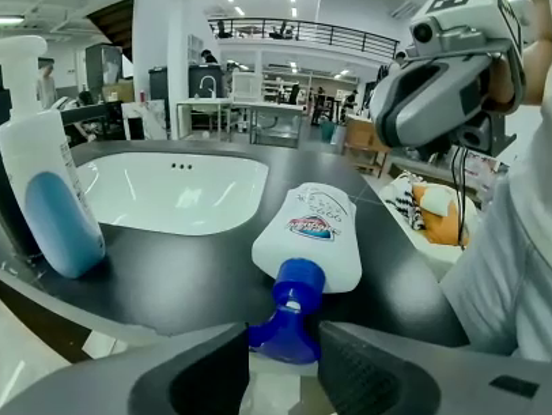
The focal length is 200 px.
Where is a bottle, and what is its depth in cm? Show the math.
Location: (306, 248)
Endpoints: (265, 272), (361, 275)
Apparent span = sqrt((361 - 265)^2 + (275 - 272)^2) = 96 px
Physical span: about 6.8 cm
Depth = focal length * physical span / apparent span = 200 * 6.8 / 96 = 14.2 cm
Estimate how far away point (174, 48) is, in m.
2.27
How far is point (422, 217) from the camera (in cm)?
124.0
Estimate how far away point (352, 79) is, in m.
3.86
